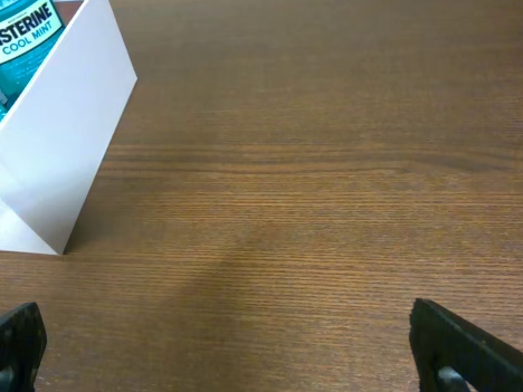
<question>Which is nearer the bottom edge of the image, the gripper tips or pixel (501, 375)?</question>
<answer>Pixel (501, 375)</answer>
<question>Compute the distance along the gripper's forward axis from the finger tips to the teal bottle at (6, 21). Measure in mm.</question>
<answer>197 mm</answer>
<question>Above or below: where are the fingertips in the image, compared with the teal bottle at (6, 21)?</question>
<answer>Below</answer>
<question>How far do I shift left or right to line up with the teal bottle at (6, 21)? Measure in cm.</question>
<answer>Left by 14.6 cm</answer>
